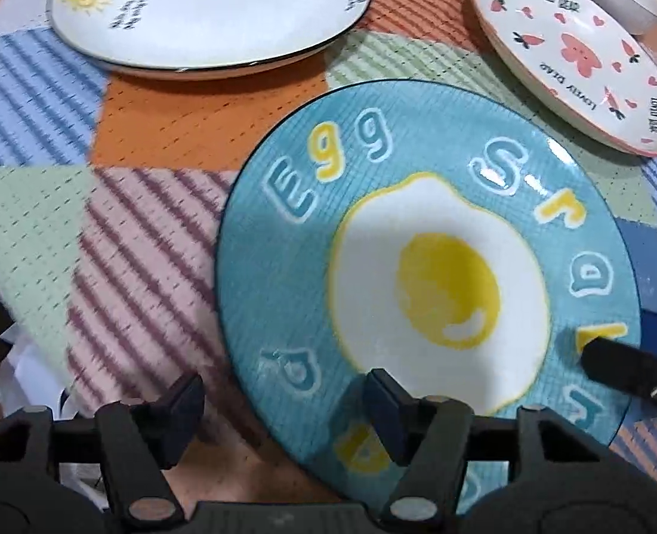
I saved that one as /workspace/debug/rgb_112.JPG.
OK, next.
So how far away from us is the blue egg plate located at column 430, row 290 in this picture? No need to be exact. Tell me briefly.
Looks like 19 centimeters.
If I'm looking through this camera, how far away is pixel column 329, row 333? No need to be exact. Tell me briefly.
The camera is 17 centimeters from pixel column 329, row 333.
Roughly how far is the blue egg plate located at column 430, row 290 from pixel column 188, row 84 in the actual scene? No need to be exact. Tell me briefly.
Around 17 centimeters, point to point.
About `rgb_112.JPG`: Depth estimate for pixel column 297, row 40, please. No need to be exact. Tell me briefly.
Roughly 23 centimeters from the viewpoint.
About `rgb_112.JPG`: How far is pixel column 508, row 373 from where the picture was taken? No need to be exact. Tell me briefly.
The depth is 18 centimeters.
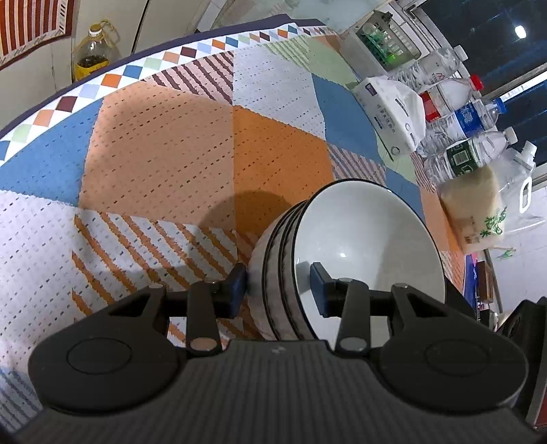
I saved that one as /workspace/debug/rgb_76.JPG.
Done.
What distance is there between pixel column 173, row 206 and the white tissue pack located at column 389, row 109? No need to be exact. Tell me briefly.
Estimated: 33 centimeters.
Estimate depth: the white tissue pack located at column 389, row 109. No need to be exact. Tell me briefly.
About 34 centimeters from the camera.
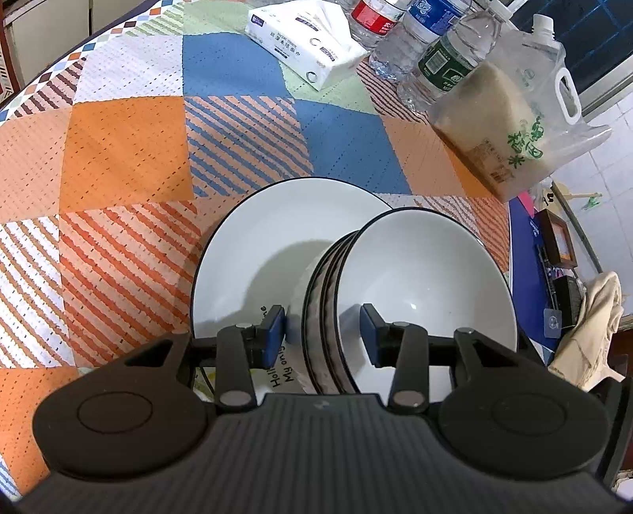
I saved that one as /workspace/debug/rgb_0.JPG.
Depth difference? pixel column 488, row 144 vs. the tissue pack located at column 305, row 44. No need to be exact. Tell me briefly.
8 centimeters behind.
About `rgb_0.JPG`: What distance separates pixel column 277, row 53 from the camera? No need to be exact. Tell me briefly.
31 centimeters, roughly.
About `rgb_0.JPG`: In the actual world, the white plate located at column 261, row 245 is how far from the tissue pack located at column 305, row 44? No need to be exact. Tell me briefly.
About 25 centimeters, straight-line.
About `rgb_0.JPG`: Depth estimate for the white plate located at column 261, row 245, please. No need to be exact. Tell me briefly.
Close to 19 centimeters.
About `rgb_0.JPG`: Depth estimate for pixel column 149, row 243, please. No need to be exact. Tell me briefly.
The depth is 20 centimeters.
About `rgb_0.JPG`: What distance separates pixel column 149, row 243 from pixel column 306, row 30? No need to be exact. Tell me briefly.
Estimated: 29 centimeters.
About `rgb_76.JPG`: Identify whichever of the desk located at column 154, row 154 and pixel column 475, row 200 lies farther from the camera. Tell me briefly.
Farther: pixel column 475, row 200
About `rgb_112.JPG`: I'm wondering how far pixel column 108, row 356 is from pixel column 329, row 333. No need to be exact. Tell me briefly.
Around 9 centimeters.
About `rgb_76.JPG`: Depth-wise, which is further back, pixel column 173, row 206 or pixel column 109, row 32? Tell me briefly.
Pixel column 109, row 32 sits farther back.
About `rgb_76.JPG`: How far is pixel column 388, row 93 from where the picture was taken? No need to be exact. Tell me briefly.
Roughly 35 centimeters from the viewpoint.
